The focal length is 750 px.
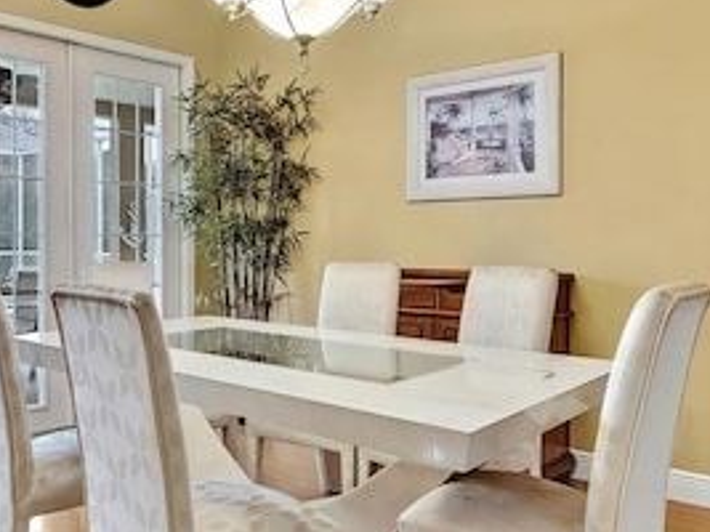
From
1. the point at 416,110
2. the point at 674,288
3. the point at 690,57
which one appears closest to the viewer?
the point at 674,288

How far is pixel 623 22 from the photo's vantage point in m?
3.66

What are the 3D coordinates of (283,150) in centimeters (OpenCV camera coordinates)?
(-47, -72, 466)

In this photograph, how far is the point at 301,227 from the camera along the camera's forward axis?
4.70m

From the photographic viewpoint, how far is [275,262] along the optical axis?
15.0ft

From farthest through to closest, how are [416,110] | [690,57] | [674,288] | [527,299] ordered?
1. [416,110]
2. [690,57]
3. [527,299]
4. [674,288]

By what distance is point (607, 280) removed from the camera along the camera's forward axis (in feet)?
12.2

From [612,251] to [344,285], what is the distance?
1.24 metres

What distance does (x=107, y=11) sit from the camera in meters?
4.34

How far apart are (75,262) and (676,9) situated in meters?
3.26

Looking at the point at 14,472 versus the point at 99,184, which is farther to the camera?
the point at 99,184

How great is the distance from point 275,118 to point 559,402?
3170mm

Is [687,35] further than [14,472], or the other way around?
[687,35]

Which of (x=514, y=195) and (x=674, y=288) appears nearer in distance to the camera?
(x=674, y=288)

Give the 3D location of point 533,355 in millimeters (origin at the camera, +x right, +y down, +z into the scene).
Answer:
(523, 273, 2518)

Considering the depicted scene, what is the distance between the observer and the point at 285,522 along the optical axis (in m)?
1.79

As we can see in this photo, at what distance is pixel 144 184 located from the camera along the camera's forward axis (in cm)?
470

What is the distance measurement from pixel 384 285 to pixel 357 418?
5.33 feet

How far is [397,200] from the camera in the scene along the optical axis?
4303 millimetres

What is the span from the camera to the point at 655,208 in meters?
3.61

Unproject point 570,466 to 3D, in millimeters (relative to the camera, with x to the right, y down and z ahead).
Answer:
(934, 912, 3756)

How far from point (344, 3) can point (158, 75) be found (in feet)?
8.70

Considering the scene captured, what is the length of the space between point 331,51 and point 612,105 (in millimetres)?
1641
